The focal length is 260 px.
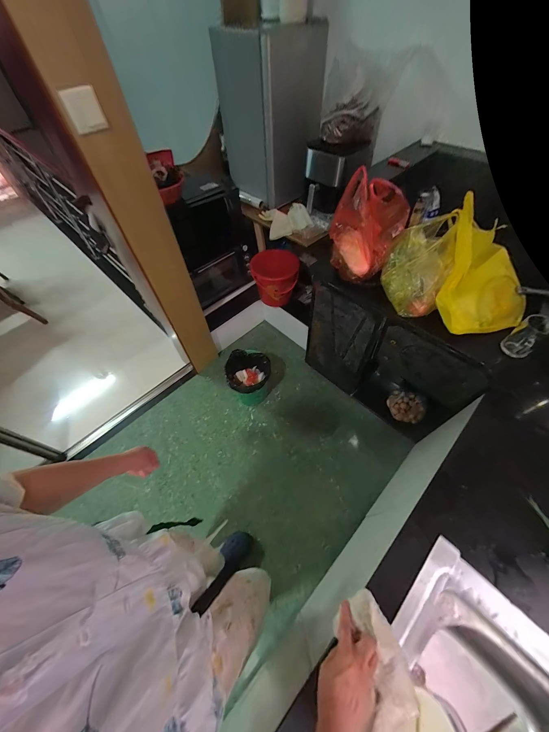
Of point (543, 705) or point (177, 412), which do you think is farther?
point (177, 412)

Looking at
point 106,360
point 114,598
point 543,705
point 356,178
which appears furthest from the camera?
point 106,360

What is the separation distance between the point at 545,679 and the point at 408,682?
25.3 centimetres

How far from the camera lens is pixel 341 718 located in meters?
0.37

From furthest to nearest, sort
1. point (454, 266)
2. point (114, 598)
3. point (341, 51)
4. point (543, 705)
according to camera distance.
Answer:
1. point (341, 51)
2. point (454, 266)
3. point (543, 705)
4. point (114, 598)

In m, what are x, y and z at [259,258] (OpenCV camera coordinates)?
(-0.092, -0.666, 1.614)

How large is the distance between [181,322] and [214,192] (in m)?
1.10

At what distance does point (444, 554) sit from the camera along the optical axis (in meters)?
0.55

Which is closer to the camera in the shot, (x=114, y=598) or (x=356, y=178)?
(x=114, y=598)

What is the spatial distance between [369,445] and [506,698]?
0.90 meters

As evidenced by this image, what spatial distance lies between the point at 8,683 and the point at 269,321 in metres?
1.77

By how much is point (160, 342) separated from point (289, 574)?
180.9cm

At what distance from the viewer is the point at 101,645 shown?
0.21 meters

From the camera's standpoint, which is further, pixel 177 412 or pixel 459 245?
pixel 177 412

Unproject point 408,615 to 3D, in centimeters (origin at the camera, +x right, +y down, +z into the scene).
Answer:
(25.7, 47.7, 49.8)

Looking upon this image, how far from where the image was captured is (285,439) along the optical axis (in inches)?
57.52

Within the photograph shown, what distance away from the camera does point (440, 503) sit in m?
0.61

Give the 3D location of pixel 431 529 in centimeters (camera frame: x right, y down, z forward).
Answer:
(34.6, 36.1, 57.3)

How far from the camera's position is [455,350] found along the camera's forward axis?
91.7cm

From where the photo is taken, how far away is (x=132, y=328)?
6.799 ft

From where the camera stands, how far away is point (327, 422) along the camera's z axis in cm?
148.5

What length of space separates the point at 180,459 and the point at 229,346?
822 millimetres

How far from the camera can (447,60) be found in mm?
981
